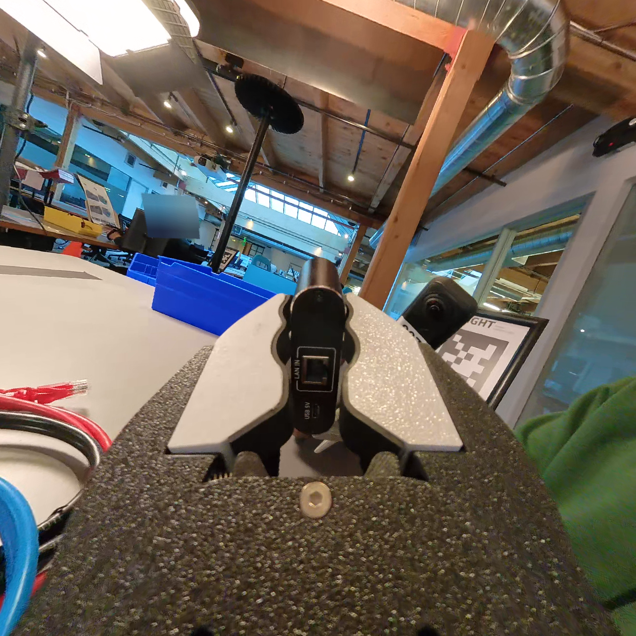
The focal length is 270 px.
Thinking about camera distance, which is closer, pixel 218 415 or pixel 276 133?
pixel 218 415

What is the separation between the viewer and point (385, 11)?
1756mm

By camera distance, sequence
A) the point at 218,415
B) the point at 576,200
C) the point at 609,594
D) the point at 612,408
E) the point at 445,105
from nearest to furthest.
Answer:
the point at 218,415 → the point at 609,594 → the point at 612,408 → the point at 445,105 → the point at 576,200

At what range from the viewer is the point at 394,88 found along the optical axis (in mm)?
1905

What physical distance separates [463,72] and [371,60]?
641mm

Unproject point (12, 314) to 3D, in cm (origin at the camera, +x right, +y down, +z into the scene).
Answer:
(-34.6, -0.4, 30.2)

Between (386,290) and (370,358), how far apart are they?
5.901ft

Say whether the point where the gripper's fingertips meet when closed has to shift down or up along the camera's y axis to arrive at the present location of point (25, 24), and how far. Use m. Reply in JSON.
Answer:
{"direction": "up", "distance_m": 0.512}

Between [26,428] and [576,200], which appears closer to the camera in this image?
[26,428]

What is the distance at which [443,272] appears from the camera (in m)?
4.587

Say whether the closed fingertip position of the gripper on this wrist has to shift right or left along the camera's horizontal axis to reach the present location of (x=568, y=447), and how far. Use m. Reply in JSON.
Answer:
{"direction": "right", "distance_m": 0.291}

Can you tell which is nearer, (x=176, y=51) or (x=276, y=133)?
(x=176, y=51)

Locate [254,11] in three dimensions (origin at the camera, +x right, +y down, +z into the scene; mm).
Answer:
(-451, -2189, 1905)

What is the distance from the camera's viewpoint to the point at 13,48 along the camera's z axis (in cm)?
447.3

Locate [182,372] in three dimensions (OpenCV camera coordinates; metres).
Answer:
(-0.042, 0.017, 0.083)

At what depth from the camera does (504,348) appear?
605mm

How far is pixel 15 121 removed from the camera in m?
0.536

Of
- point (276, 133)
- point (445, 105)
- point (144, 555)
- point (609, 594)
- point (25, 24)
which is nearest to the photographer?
point (144, 555)

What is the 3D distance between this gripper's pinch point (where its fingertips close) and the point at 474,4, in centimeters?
211.7

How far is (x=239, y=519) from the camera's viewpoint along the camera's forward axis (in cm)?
4.7

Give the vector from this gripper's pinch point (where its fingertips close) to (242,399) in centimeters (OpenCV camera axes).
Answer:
(-2.0, 3.3, -7.0)

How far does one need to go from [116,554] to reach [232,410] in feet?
0.105

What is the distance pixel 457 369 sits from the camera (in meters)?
0.667

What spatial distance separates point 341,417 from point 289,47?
2.688m

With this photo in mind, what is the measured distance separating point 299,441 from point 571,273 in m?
2.459

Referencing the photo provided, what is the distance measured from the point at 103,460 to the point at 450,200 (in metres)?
5.609

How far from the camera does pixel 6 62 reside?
4.610 metres
